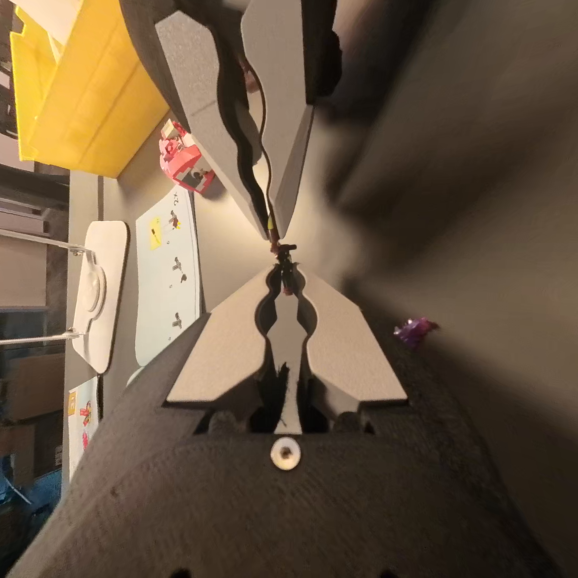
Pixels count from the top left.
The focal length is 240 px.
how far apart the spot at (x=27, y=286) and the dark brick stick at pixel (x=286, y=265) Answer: 422.6 centimetres
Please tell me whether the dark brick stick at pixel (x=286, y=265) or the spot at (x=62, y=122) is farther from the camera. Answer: the spot at (x=62, y=122)
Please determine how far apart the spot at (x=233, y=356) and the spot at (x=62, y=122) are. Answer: 37.2 centimetres
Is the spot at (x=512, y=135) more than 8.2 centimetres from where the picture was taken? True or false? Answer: true
